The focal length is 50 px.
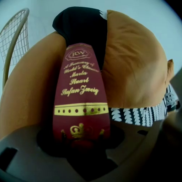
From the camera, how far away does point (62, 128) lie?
0.159 feet

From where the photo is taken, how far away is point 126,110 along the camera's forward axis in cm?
22.2

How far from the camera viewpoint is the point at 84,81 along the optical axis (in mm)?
48

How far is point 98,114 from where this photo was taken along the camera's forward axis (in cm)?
5.3

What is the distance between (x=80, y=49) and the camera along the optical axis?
0.080 metres

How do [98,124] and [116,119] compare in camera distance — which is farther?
[116,119]

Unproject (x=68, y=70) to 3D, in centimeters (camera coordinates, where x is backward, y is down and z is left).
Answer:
(-6.7, -2.9, 3.0)

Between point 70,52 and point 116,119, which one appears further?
point 116,119

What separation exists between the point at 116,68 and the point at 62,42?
0.170 meters

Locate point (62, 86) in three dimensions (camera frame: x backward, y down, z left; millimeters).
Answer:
(-60, -6, 35)

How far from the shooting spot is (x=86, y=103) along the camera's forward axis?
0.042 meters

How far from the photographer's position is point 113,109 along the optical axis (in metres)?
0.208

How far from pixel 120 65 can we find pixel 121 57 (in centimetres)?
2.2

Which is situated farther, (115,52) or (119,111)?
(119,111)

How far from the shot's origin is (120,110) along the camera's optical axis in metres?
0.215

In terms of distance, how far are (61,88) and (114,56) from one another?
0.156 metres

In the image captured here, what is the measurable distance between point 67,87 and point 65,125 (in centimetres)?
4.2
